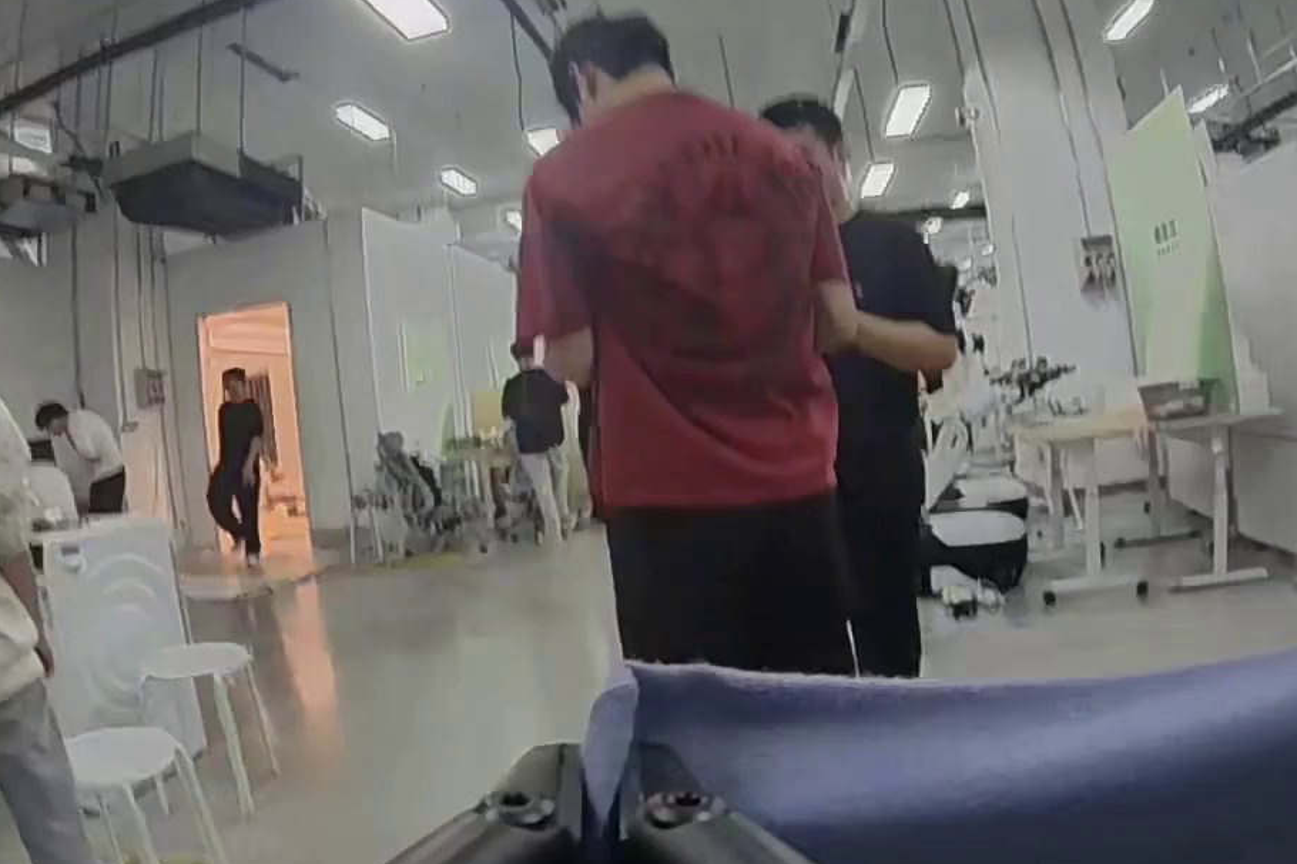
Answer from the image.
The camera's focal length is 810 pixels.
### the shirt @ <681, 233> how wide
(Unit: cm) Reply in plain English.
Approximately 41.3 centimetres.

